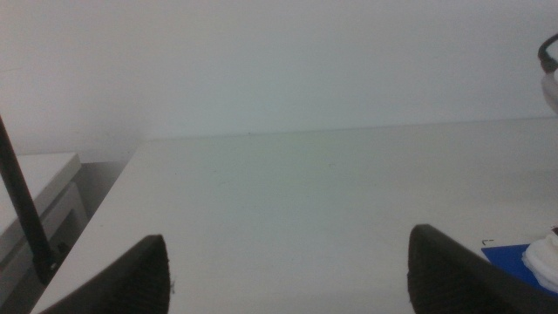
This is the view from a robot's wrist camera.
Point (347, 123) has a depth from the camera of 24.8in.
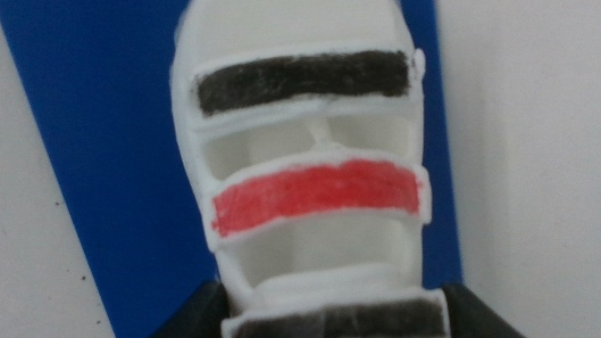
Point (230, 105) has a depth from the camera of 3.8in.
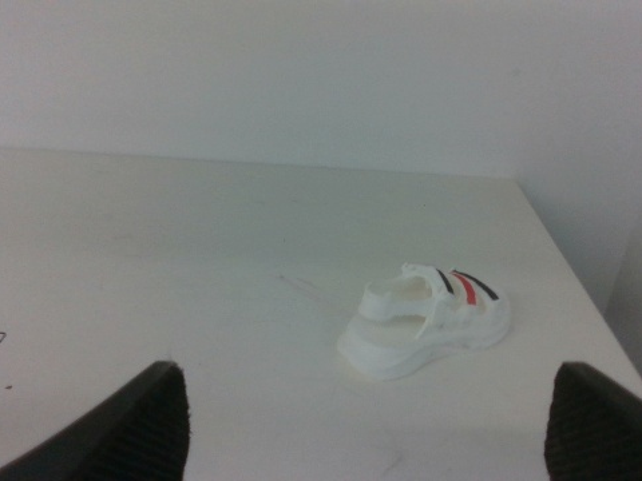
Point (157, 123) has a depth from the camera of 24.4in.
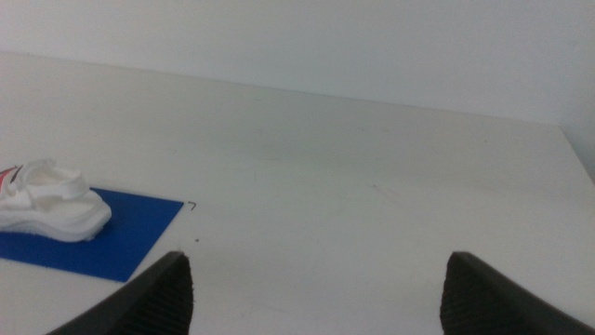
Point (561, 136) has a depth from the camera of 20.8in.
